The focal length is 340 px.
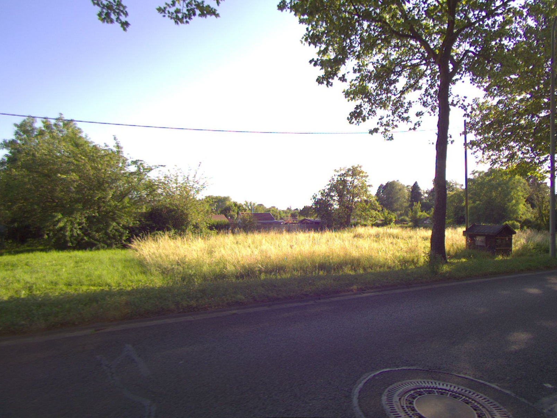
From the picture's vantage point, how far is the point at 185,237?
27.2 metres

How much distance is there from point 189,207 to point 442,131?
25.0 metres

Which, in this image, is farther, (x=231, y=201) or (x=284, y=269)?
(x=231, y=201)

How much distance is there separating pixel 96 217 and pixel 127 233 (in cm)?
389

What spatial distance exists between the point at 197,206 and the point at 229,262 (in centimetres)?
2307

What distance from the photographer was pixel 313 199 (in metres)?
55.0

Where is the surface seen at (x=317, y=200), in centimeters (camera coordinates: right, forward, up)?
(629, 5485, 137)

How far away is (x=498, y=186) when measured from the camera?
2763 inches

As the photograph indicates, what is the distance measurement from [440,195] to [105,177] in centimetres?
2336

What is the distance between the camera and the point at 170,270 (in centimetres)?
1493

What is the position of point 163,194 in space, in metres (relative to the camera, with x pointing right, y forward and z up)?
(-10.44, 31.99, 1.26)

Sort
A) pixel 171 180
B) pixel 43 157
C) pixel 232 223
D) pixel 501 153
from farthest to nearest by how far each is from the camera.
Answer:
pixel 232 223, pixel 171 180, pixel 43 157, pixel 501 153

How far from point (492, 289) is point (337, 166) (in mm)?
55597

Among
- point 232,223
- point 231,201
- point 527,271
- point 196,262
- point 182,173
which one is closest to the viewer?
point 527,271

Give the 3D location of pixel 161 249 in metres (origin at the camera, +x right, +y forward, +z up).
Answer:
(-5.64, 16.81, -1.90)

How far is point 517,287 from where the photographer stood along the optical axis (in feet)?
23.0

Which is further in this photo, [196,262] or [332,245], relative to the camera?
[332,245]

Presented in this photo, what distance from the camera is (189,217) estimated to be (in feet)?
106

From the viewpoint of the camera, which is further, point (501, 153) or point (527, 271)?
point (501, 153)

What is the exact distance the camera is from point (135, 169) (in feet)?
88.0

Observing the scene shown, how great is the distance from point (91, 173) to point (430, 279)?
25.2 m

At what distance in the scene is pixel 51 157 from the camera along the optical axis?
97.5 ft

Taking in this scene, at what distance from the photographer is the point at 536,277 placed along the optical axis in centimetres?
811
